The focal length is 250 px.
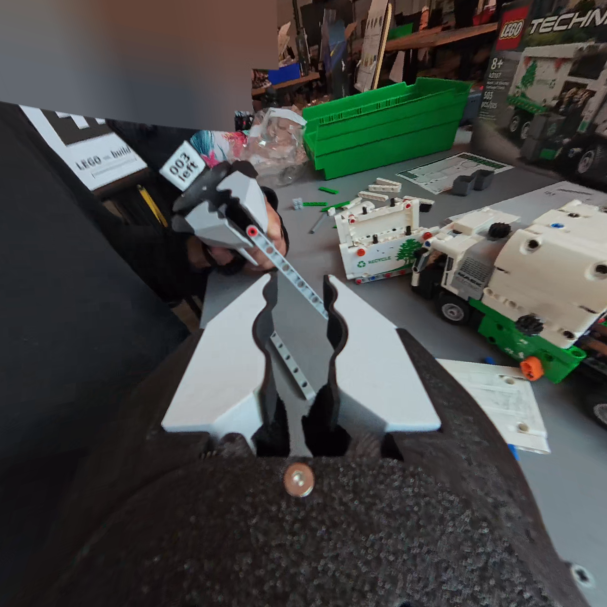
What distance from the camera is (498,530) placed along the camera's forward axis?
0.046m

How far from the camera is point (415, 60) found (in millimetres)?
3179

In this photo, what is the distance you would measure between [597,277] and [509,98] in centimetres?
43.3

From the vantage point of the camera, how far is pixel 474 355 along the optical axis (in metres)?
0.209

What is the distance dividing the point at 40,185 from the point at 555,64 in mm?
595

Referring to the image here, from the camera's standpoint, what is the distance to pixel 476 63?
3676mm

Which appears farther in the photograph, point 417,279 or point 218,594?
point 417,279

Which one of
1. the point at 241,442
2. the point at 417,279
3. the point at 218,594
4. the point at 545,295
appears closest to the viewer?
the point at 218,594

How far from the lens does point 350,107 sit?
1.993 ft

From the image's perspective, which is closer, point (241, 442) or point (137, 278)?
point (241, 442)

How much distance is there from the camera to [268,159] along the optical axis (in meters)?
0.583

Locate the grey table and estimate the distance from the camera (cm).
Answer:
(558, 492), 14.4 cm

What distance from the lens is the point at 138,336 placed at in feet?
0.816

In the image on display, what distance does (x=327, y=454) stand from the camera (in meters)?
0.178

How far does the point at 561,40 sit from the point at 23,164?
0.597 meters

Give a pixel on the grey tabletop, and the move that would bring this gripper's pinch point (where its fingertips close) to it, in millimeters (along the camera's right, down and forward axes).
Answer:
(412,190), offset (184, -174, 275)

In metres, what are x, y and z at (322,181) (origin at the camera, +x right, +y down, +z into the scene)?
(0.039, -0.255, 0.533)

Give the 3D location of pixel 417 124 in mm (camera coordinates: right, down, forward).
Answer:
(212, -334, 475)

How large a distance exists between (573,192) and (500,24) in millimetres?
277
